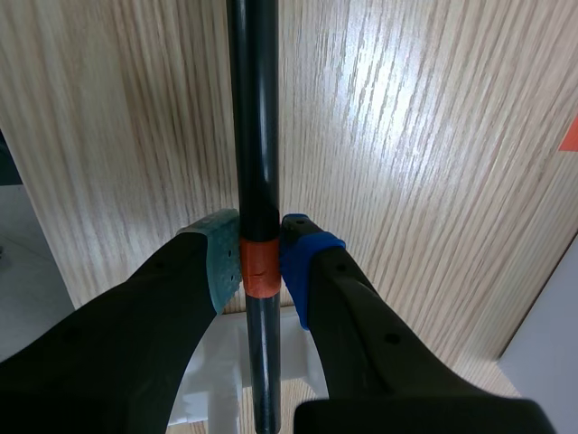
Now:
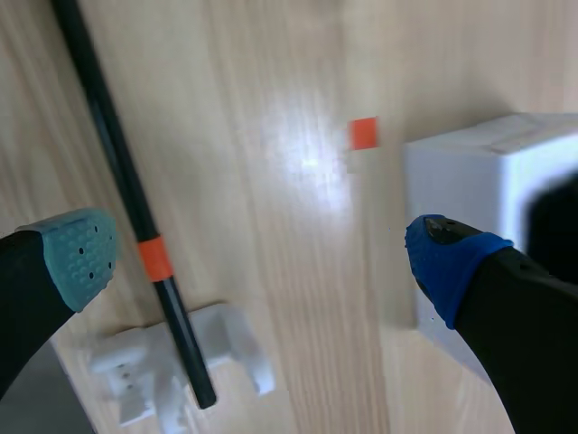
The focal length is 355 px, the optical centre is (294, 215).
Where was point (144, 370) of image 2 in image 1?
[196, 387]
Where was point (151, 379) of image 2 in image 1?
[204, 401]
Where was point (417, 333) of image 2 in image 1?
[495, 364]
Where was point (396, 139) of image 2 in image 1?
out of view
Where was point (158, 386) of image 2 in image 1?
[215, 420]
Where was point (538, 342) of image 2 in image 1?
on the gripper
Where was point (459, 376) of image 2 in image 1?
hidden
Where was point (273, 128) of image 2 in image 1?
[473, 92]
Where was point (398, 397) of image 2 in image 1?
hidden
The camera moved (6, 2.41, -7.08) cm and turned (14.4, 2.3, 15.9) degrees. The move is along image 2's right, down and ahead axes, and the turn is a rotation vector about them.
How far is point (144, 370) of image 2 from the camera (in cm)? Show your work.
Match in image 1: (196, 387)
Lens distortion: small
Without the rotation = (196, 387) rotated by (-14.4, -2.3, -15.9) degrees = (236, 546)
Disparity in y = 546 - 370 = 176 px
Pixels from centre = 546 - 215 = 331 px
Depth = (focal length × move down - pixels from centre × move ahead) / disparity = (355 × 2.41 - 331 × (-7.08)) / 176 = (855.55 - (-2343.48)) / 176 = 3199.03 / 176 = 18.2 cm
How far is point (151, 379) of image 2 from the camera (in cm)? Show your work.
Match in image 1: (204, 401)
Lens distortion: small
Without the rotation = (204, 401) rotated by (-14.4, -2.3, -15.9) degrees = (249, 562)
Disparity in y = 562 - 379 = 183 px
Pixels from centre = 562 - 215 = 347 px
Depth = (focal length × move down - pixels from centre × move ahead) / disparity = (355 × 2.41 - 347 × (-7.08)) / 183 = (855.55 - (-2456.76)) / 183 = 3312.31 / 183 = 18.1 cm
